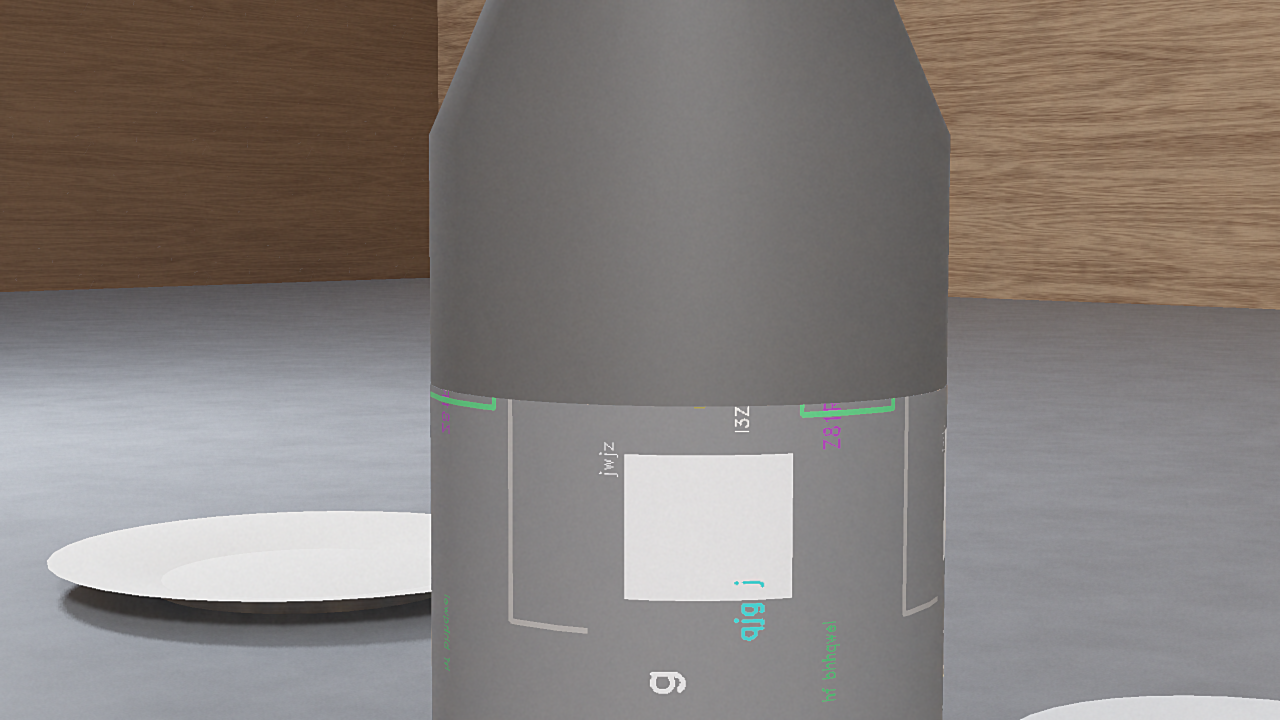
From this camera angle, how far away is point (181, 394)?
5.933ft

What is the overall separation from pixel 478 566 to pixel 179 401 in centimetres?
153.2

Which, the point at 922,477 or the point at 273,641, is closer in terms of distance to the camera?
the point at 922,477

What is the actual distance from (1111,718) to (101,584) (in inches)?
17.14

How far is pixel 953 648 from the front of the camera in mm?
770

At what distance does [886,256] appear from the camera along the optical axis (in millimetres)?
256

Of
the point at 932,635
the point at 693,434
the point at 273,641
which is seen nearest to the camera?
the point at 693,434

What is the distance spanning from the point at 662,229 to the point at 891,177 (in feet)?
0.11

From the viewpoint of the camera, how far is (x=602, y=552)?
0.25 meters

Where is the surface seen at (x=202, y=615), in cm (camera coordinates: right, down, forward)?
(-18.9, 11.0, 82.9)

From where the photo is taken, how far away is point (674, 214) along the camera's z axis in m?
0.24

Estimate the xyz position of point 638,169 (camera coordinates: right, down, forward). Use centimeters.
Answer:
(0.0, -2.4, 24.6)

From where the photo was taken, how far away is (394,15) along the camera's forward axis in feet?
15.47

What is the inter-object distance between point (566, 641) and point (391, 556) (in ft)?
2.32

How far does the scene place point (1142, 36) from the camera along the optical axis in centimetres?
353.9

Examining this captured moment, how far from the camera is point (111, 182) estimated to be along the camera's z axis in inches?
163.48

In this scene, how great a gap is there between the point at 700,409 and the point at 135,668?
53.8 centimetres

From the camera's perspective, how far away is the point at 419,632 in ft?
2.61

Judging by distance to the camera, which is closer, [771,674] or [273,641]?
[771,674]

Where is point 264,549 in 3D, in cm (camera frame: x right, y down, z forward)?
(-18.8, 9.5, 96.3)

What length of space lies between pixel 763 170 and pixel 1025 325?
2722 mm

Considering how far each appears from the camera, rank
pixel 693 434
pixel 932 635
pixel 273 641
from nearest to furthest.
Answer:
pixel 693 434
pixel 932 635
pixel 273 641
